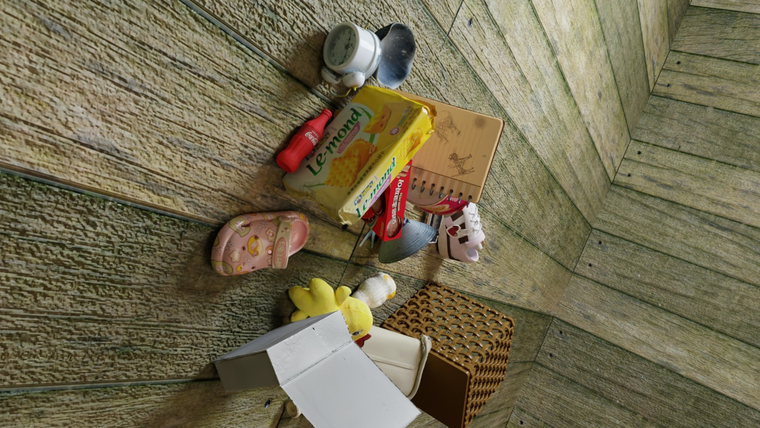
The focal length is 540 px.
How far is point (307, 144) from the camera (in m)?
0.841
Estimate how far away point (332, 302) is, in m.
0.991
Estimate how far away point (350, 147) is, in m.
0.825
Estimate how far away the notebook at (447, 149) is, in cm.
99.2
